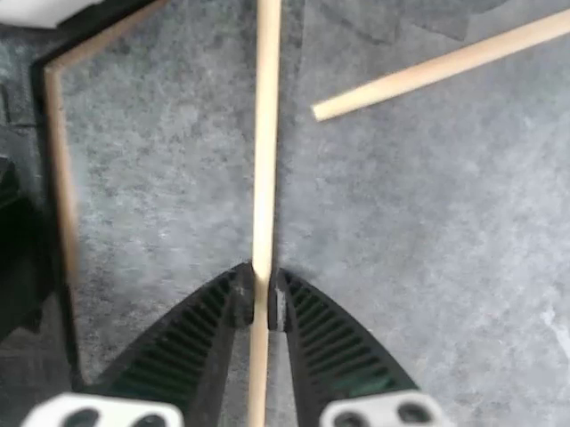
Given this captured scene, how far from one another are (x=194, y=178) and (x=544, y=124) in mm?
101

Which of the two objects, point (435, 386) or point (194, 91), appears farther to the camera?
point (435, 386)

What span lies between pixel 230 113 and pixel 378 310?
0.077 metres

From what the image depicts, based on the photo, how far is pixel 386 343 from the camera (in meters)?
0.136

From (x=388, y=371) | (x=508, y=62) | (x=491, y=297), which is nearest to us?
(x=388, y=371)

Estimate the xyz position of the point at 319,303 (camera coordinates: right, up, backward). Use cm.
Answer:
(0.7, -2.4, -10.9)

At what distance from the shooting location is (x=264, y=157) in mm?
110

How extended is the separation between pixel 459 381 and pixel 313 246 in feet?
0.242

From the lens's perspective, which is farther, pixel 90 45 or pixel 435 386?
pixel 435 386

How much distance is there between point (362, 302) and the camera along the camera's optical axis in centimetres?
13.0

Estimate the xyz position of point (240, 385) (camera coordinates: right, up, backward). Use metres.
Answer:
(-0.018, -0.058, -0.136)

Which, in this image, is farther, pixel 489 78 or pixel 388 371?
pixel 489 78

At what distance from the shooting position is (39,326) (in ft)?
0.397

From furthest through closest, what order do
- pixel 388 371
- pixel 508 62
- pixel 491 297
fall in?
pixel 491 297, pixel 508 62, pixel 388 371

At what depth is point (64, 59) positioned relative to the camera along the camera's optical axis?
10.1 centimetres

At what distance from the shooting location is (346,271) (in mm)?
126

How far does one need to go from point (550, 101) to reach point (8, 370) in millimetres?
182

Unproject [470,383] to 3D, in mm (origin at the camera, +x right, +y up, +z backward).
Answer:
(62, -60, -142)

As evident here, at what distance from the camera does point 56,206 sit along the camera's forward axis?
113mm

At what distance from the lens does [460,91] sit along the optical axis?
0.364ft

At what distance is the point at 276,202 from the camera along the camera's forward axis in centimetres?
11.7

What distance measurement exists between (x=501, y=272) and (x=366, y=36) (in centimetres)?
8.5

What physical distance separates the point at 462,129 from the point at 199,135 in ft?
0.242
